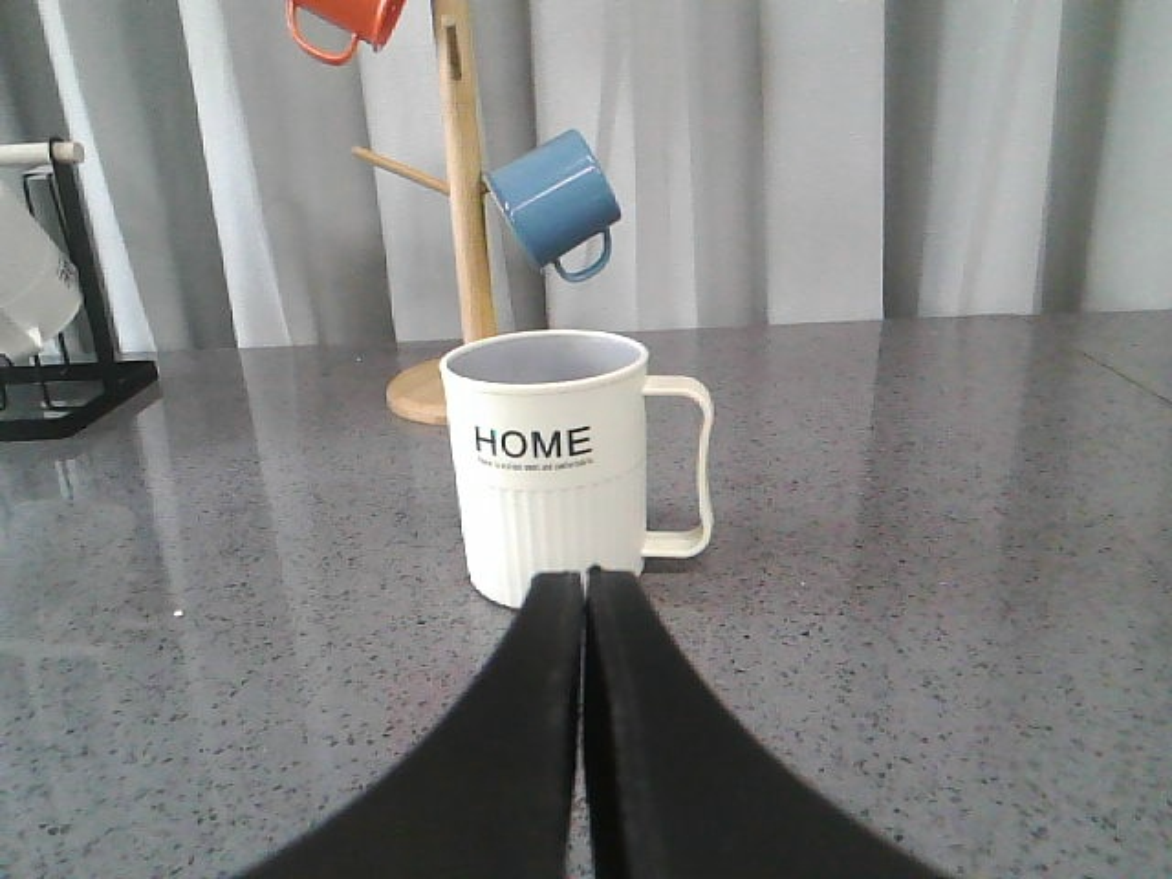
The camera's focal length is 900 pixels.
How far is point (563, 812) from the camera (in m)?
0.07
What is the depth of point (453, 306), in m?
0.77
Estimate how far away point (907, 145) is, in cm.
71.5
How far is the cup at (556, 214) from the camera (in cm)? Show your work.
Physical size: about 6.8 cm
Edge pixels: (516, 236), (611, 187)
Size in pixels = sqrt((611 - 516)^2 + (236 - 187)^2) = 107 px
Depth = focal length * physical size / size in pixels = 900 * 6.8 / 107 = 57.2 cm
